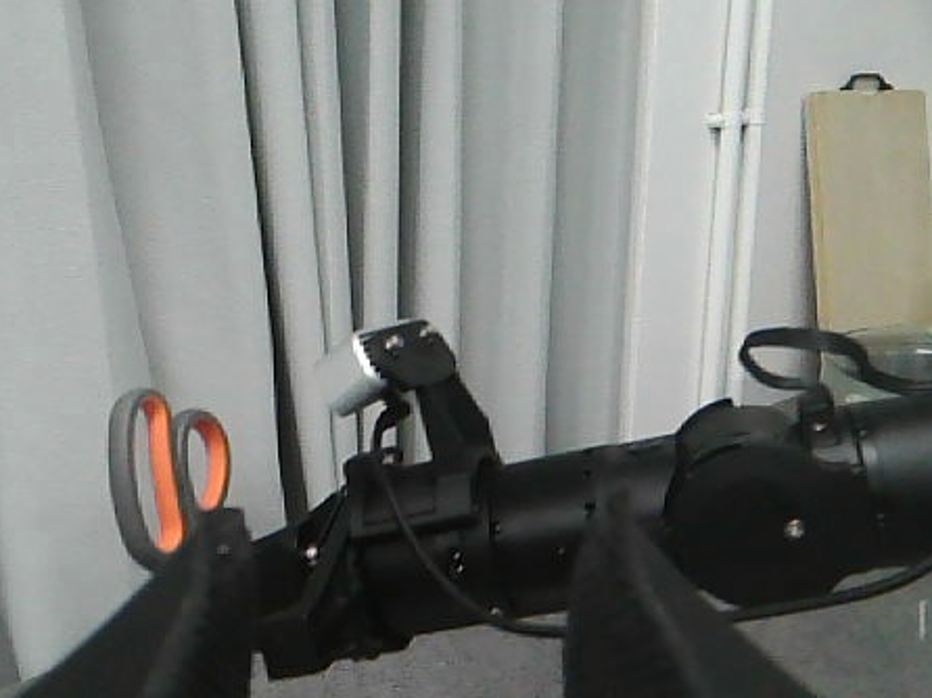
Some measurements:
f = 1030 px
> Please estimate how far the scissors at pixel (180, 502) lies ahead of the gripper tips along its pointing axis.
22.3 cm
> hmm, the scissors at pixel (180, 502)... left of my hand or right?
Left
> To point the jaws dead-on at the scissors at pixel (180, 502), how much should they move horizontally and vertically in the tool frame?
Left: 8.1 cm and down: 12.9 cm
